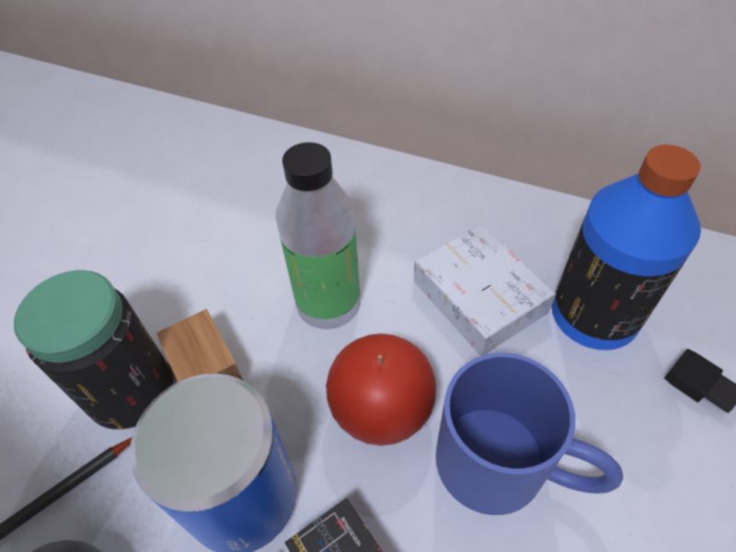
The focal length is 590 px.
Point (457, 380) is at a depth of 352mm.
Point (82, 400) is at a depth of 381mm.
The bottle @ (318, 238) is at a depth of 381mm.
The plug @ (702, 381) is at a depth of 417mm.
